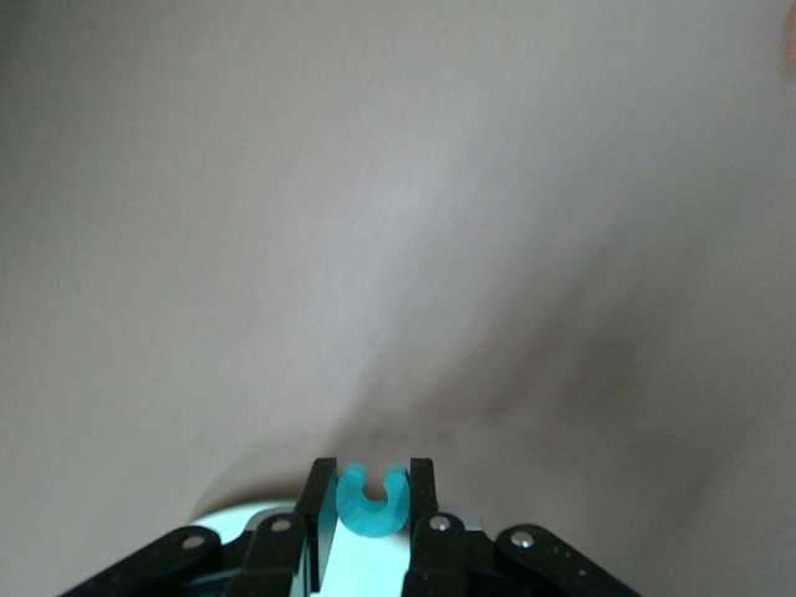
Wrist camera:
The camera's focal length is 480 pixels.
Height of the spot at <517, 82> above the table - 0.0 inches.
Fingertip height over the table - 2.2 inches.
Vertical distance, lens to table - 8.4 inches.
